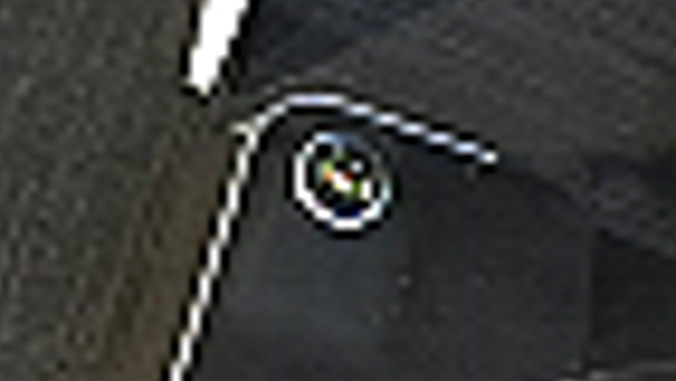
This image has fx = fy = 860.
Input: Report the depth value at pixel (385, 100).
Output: 83.1 centimeters.
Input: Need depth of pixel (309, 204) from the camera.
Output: 47.5 centimeters.
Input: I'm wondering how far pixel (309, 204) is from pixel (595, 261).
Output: 23.0 centimeters.
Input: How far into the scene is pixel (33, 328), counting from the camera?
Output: 68.5 centimeters.
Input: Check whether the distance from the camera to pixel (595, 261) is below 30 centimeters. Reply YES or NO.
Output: NO.
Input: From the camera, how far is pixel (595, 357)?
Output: 54.6 centimeters.
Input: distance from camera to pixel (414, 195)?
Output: 50.8 centimeters.
